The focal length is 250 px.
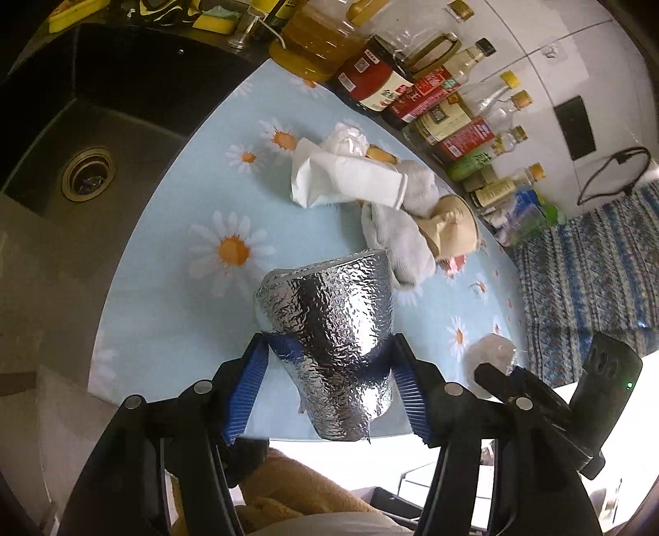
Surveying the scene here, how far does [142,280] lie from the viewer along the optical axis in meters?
0.127

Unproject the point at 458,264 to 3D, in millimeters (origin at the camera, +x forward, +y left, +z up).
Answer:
(299, -165, 15)

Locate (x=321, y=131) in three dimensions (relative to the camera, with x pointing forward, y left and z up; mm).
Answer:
(270, 11, 172)

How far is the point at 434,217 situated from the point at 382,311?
20.1cm

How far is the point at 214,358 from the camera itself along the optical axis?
143 mm

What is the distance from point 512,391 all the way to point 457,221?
186mm

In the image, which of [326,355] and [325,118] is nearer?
[326,355]

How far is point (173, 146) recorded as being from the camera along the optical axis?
338mm

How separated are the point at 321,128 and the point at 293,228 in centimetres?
15.2

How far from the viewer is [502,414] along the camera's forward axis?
60 mm

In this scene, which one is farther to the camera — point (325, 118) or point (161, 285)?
point (325, 118)

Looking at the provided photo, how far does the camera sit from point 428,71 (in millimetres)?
260

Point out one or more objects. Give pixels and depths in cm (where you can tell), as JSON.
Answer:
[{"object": "blue patterned cloth", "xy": [589, 272]}, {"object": "dark sink", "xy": [87, 173]}, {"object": "crumpled silver foil pouch", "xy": [330, 334], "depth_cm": 9.4}]

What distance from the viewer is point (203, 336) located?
143 millimetres

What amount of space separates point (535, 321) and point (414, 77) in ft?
2.403

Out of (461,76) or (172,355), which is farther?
(461,76)

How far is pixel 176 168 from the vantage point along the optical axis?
15.6 centimetres

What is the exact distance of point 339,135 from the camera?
209 millimetres
